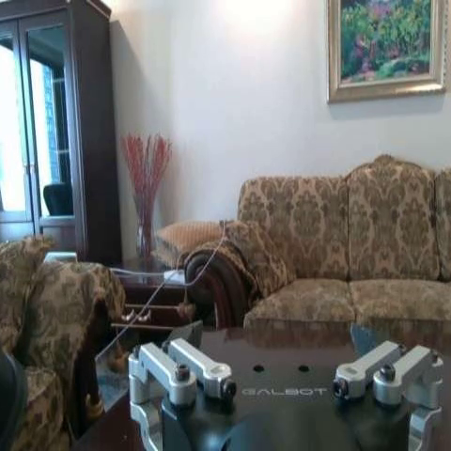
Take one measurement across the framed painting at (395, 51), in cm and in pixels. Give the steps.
Physical size ≈ 78.1 cm
Edge pixels: (328, 51), (446, 51)
Apparent size = 446 - 328 = 118 px
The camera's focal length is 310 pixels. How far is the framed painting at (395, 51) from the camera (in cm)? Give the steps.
Distance = focal length · physical size / apparent size = 310 · 78.1 / 118 = 205.2 cm
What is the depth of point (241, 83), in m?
2.369
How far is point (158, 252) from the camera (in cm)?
207.7
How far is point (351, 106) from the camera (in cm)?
222.0
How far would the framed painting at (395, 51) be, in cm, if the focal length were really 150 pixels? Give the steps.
Distance = focal length · physical size / apparent size = 150 · 78.1 / 118 = 99.3 cm
